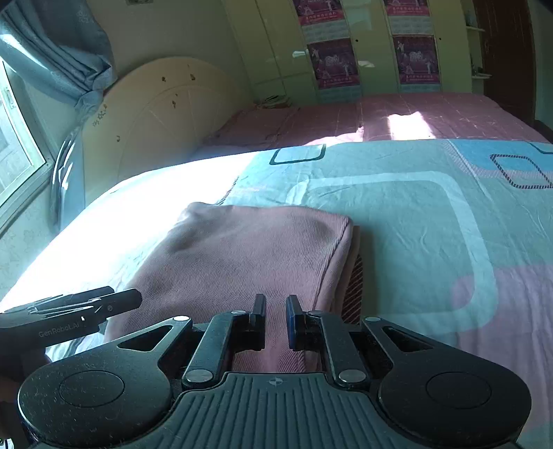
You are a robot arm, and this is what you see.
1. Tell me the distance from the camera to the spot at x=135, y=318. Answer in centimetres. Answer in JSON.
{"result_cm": 18.5}
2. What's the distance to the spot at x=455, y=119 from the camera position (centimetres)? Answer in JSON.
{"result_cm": 98.2}
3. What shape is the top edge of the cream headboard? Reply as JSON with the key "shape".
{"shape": "curved"}
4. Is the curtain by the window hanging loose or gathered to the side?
The curtain is gathered to the side.
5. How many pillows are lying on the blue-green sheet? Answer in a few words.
One pillow
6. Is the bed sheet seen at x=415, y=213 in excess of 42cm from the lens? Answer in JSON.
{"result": false}
